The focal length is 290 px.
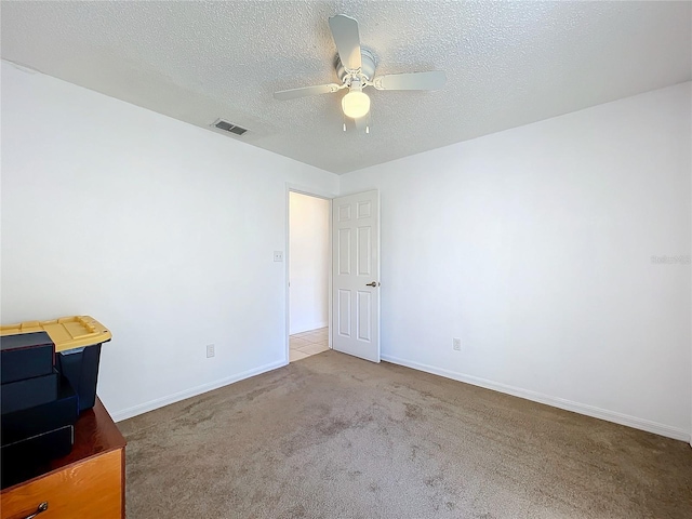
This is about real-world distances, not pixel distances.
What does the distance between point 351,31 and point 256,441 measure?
2.41 metres

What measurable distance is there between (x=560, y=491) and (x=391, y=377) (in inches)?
64.6

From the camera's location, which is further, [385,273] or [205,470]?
[385,273]

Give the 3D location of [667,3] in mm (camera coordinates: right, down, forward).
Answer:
(1511, -1201, 1381)

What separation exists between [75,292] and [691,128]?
4.33 m

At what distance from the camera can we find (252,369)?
10.2 ft

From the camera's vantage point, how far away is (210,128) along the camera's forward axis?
2705 millimetres

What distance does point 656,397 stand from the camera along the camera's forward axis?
6.77 ft

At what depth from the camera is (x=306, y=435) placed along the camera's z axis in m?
2.04

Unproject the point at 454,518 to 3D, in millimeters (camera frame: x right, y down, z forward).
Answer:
(512, 1220, 1385)

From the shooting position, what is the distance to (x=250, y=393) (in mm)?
2699

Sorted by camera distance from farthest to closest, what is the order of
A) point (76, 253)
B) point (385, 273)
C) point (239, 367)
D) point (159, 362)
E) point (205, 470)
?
point (385, 273)
point (239, 367)
point (159, 362)
point (76, 253)
point (205, 470)

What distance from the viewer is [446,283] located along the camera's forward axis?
311 centimetres

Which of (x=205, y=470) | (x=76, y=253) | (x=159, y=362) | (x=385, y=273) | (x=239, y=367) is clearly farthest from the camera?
(x=385, y=273)

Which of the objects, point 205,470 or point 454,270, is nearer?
point 205,470

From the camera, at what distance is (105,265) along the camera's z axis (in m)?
2.17

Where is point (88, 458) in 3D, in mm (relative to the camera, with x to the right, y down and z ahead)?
(-875, 677, 997)

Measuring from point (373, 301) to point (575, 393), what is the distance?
6.61 ft

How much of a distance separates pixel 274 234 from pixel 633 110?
10.6ft

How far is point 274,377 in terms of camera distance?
3.04 meters

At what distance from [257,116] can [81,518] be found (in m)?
2.53

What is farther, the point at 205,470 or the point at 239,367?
the point at 239,367

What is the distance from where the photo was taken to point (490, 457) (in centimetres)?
181
